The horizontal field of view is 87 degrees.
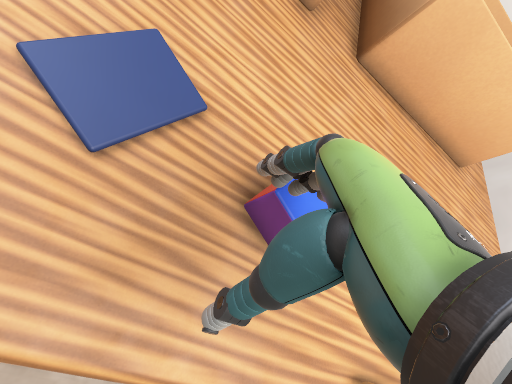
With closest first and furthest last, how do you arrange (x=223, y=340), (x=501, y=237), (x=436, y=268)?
(x=436, y=268)
(x=223, y=340)
(x=501, y=237)

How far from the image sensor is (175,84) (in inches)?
10.99

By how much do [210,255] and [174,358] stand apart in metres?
0.086

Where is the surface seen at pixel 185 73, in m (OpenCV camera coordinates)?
(-0.076, -0.128, 0.291)

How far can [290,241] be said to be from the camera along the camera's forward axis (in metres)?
0.104

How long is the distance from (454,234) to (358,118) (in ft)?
1.527

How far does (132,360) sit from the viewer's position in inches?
7.78

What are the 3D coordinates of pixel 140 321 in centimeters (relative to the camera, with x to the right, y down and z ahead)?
(-8.9, 9.9, 20.7)

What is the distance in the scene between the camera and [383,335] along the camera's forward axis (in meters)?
0.073

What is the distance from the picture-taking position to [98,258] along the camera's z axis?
0.668 feet

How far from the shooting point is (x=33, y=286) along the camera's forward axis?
0.178 meters

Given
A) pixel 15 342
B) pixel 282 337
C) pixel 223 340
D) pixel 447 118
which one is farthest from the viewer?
pixel 447 118

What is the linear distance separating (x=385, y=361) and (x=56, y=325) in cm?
37.1

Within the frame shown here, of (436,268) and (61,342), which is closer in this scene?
(436,268)

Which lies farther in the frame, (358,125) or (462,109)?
(462,109)

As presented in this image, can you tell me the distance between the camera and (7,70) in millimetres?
205

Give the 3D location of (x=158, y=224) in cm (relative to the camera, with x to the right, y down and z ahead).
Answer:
(-8.5, 2.8, 23.6)

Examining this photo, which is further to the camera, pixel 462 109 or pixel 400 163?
pixel 462 109

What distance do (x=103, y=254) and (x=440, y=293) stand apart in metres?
0.215

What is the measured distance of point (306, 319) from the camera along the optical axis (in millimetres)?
299

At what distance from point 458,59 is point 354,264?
622 mm

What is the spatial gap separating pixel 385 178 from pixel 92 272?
0.206 metres

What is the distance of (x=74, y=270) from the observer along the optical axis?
0.193m
